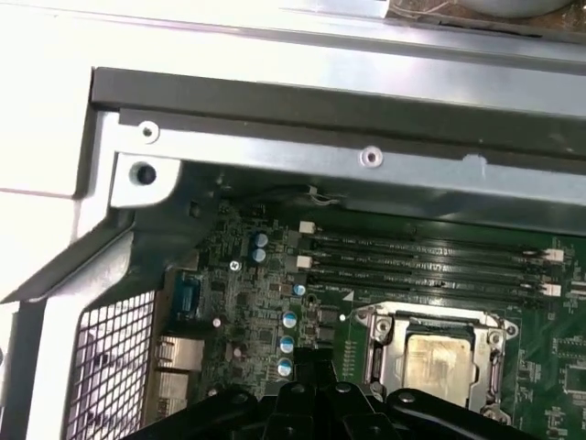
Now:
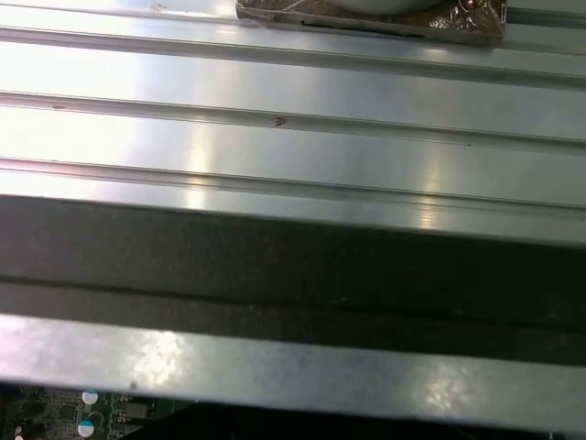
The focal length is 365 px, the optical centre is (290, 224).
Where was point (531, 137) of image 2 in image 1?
out of view
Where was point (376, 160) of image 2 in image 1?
hidden
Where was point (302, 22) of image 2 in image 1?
[440, 22]
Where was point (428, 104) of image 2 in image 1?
[542, 94]
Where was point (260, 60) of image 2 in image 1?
[403, 54]
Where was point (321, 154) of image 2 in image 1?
hidden
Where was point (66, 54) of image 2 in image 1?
[240, 44]
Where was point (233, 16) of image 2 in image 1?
[381, 16]
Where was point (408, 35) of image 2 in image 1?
[528, 35]
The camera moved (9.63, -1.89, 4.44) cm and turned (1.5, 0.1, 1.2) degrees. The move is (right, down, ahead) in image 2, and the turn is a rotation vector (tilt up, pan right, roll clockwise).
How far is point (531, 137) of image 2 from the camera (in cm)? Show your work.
Same point in image 1: out of view, so can't triangulate
Depth by eye ≈ 21.6 cm
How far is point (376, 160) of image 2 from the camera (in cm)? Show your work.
Same point in image 1: hidden, so can't triangulate
Depth by eye ≈ 21.8 cm
